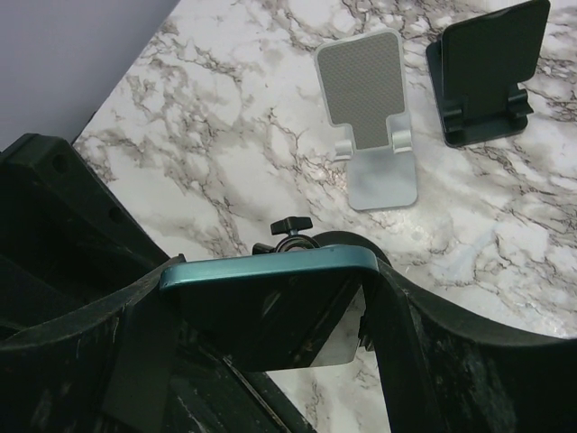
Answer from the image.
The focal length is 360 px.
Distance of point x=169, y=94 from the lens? Approx. 19.0in.
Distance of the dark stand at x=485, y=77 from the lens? Approx. 11.1in.
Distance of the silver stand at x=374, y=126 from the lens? Approx. 11.6in.
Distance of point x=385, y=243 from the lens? Approx. 13.6in.
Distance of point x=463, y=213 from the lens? Approx. 12.8in.
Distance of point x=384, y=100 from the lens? Approx. 11.0in.
